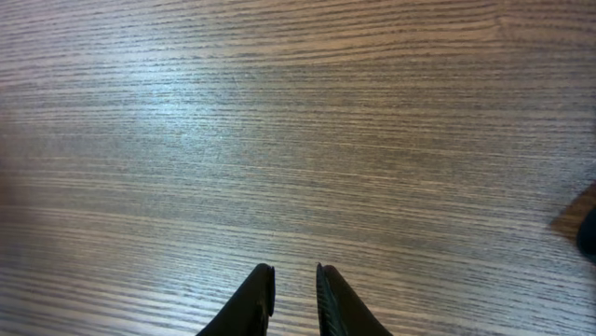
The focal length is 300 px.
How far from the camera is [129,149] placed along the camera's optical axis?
6.87 inches

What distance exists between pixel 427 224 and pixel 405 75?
0.223ft

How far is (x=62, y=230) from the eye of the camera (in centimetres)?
19.4

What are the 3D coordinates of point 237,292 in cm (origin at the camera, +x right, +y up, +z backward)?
(-1.4, -3.0, -7.2)

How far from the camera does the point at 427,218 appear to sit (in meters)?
0.137

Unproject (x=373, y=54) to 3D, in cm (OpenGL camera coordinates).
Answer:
(3.6, 5.1, -13.6)

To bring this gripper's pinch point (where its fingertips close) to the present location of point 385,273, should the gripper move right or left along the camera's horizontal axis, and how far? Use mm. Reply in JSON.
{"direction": "right", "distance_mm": 43}

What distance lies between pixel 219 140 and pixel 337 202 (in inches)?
2.73

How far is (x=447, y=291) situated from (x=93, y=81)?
0.221 meters

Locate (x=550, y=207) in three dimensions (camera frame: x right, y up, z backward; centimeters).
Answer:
(10.7, -1.7, -12.5)

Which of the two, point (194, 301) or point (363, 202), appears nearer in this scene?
point (363, 202)

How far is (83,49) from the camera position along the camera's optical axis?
0.176 m

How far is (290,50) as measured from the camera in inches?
5.73

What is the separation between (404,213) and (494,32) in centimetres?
8.5

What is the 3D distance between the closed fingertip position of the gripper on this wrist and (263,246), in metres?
0.067

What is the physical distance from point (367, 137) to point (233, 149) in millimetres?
68

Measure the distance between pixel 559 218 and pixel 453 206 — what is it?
41 mm

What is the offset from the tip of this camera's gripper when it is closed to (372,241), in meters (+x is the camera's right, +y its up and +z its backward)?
(0.037, -0.001, -0.050)

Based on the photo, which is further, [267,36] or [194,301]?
[194,301]

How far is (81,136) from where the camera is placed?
7.19 inches

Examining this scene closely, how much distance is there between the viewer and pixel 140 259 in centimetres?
18.1

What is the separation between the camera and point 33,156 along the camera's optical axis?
0.195 m

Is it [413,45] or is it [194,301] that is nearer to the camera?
[413,45]

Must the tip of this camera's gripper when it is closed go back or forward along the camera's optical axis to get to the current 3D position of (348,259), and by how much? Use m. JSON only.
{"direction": "forward", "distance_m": 0.054}

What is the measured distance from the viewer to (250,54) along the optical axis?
151 mm
